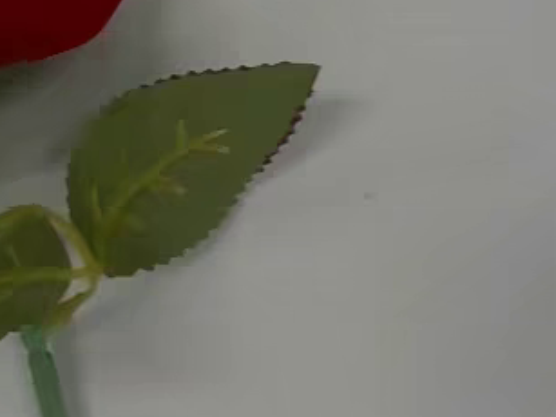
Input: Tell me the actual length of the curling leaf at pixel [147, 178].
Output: 2.0in.
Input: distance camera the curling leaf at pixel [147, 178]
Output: 5.2in.
